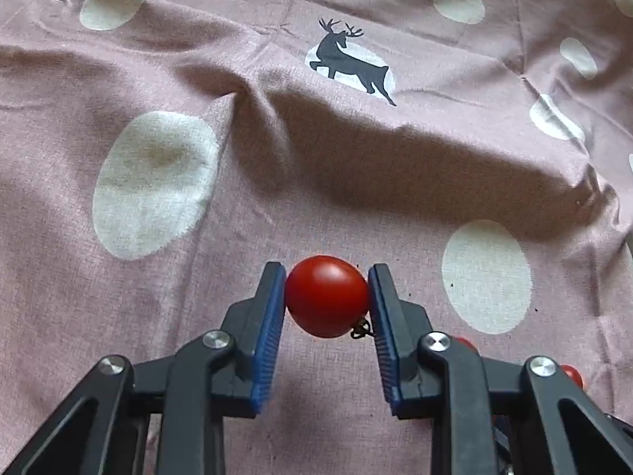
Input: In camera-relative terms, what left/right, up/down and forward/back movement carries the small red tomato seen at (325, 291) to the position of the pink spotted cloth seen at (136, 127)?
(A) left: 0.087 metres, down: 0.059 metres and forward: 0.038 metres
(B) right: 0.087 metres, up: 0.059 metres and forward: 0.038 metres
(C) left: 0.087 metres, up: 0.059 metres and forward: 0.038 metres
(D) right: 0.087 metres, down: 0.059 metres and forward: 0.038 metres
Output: (C) left: 0.087 metres, up: 0.059 metres and forward: 0.038 metres
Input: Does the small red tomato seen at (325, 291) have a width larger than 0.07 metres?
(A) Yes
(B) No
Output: (B) No
